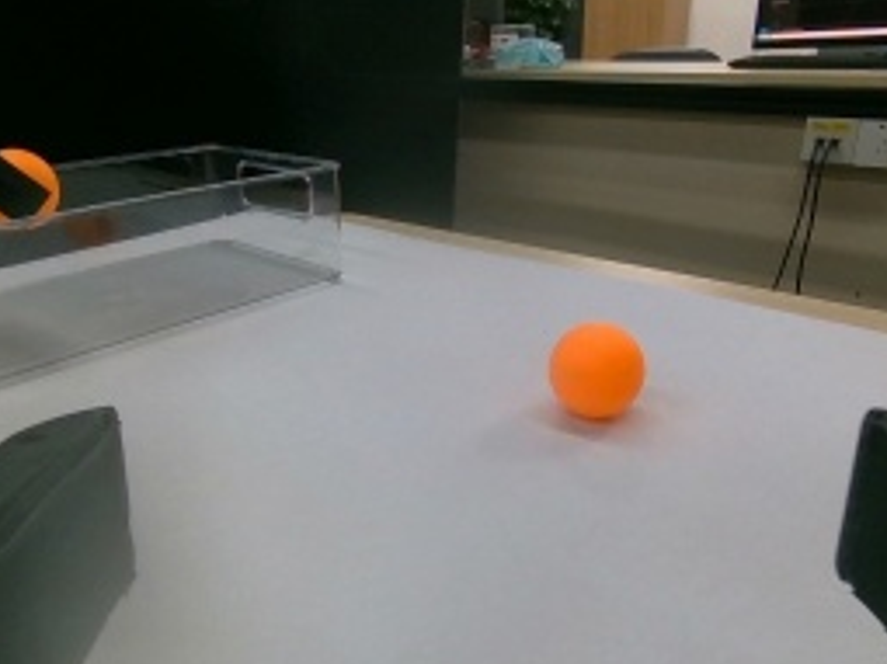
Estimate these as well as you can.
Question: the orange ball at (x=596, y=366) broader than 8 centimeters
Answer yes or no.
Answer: no

